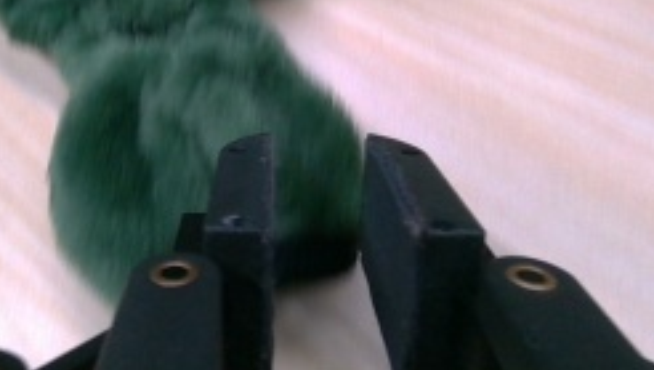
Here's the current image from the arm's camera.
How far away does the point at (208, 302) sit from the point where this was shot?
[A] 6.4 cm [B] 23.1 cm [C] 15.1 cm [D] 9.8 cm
A
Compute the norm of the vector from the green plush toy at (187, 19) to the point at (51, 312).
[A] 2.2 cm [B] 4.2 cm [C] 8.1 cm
C
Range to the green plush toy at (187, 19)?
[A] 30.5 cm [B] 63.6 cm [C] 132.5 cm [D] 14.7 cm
D
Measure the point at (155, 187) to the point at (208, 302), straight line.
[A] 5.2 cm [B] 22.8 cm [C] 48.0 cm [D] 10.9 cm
A
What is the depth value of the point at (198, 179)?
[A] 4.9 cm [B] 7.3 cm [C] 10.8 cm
C
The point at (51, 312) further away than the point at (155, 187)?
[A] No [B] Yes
B
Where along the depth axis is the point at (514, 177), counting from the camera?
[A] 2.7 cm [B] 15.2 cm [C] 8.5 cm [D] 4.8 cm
B
